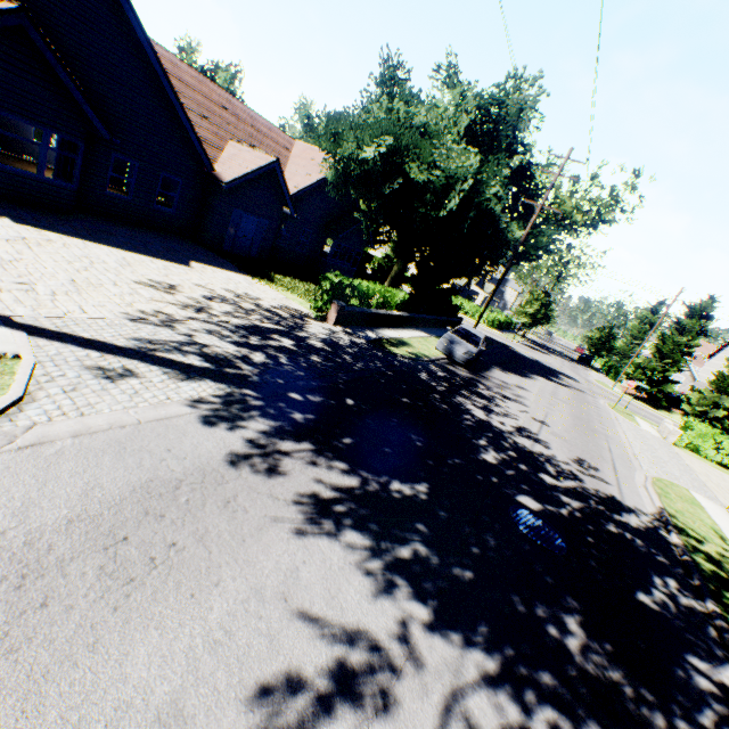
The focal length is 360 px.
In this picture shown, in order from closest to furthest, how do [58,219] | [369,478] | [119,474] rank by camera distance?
[119,474], [369,478], [58,219]

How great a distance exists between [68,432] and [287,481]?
2.83 metres

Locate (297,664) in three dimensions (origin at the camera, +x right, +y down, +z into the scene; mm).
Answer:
(-599, 2700, 3279)

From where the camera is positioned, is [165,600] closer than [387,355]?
Yes

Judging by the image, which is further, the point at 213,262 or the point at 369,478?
the point at 213,262

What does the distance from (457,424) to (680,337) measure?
39.6m

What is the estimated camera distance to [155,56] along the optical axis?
1366cm

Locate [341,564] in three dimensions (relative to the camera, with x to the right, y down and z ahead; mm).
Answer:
(-285, 2440, 4449)

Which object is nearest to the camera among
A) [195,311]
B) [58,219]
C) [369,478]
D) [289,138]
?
[369,478]

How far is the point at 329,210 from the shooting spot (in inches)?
1031

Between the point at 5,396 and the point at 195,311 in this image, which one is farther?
the point at 195,311

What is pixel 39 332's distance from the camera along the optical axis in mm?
6129

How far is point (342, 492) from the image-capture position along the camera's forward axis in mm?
5664

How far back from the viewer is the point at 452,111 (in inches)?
811

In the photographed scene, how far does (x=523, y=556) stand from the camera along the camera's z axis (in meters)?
6.13

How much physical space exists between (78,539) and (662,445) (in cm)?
2660

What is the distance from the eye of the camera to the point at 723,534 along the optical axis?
11102 millimetres

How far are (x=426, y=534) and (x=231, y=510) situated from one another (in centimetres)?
293

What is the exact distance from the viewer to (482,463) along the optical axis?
8.80 m

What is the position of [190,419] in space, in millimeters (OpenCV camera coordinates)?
(-2735, 870, 5738)

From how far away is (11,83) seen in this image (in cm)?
1080

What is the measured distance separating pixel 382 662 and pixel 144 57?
1971 cm

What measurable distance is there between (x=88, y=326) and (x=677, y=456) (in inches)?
1052
